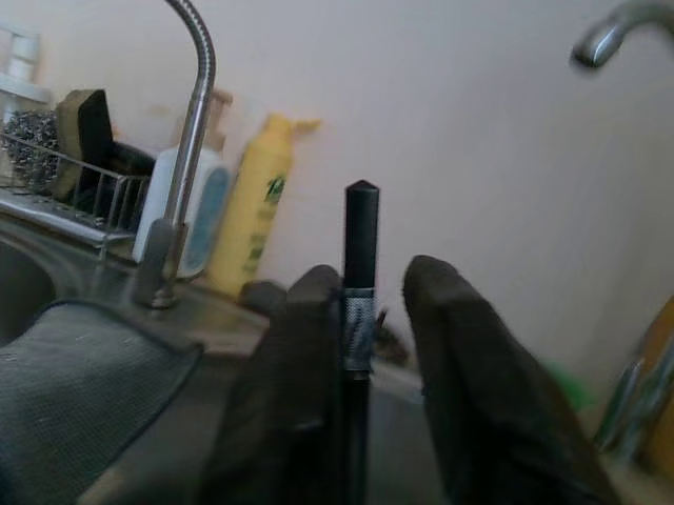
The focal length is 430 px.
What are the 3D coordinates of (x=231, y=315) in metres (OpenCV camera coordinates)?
(-0.102, 0.067, 0.419)

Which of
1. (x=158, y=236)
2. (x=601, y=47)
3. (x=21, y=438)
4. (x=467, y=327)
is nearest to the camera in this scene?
(x=467, y=327)

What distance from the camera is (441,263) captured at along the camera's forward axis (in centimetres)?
10.2

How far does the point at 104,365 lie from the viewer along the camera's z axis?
271mm

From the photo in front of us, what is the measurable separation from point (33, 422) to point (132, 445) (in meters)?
0.075

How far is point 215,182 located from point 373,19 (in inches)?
9.40

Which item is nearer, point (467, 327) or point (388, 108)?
point (467, 327)

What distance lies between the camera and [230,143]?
17.61 inches

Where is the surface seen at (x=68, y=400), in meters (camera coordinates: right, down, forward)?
(-0.148, 0.086, 0.237)

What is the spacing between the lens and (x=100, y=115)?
421 millimetres

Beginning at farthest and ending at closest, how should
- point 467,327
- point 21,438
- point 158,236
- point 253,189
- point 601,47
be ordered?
point 253,189 → point 158,236 → point 601,47 → point 21,438 → point 467,327

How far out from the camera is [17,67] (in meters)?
0.449

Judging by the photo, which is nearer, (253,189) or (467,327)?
(467,327)

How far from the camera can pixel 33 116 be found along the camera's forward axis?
440mm

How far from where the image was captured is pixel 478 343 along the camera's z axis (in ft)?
0.214

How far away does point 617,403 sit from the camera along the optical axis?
1.425 feet

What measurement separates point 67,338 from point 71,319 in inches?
1.16

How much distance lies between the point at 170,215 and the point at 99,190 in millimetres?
123

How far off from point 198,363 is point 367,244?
0.878 ft

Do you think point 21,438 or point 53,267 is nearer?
point 21,438

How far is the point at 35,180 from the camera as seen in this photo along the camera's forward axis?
1.431 feet

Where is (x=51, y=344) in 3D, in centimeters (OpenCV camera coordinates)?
(-17.9, 6.2, 26.9)

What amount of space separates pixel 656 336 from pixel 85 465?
52.4 centimetres
